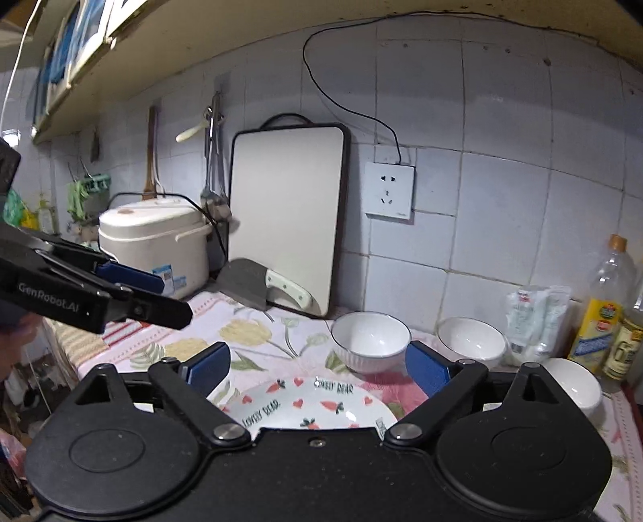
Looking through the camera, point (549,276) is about 38.9 cm away.
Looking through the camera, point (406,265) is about 52.1 cm away.
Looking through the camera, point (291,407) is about 33.3 cm away.
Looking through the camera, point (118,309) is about 12.6 cm away.
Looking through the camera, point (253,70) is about 53.2 cm away.
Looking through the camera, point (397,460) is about 5.0 cm away.
